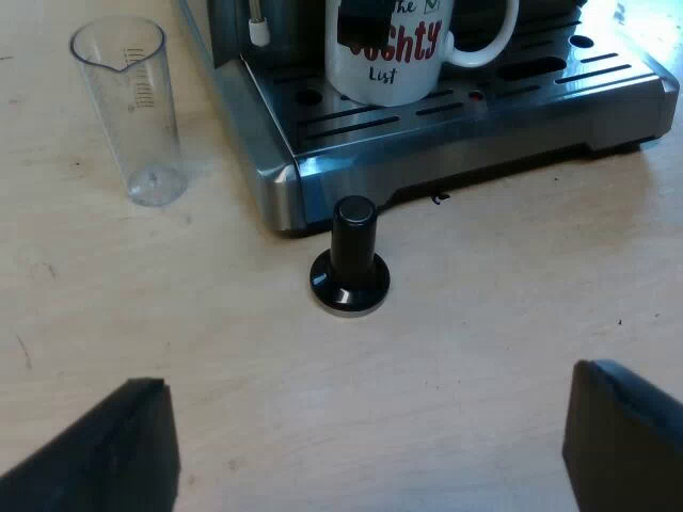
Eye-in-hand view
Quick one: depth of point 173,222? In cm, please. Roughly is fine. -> 43 cm.
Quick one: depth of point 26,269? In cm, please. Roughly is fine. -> 40 cm.
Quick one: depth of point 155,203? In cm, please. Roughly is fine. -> 44 cm.
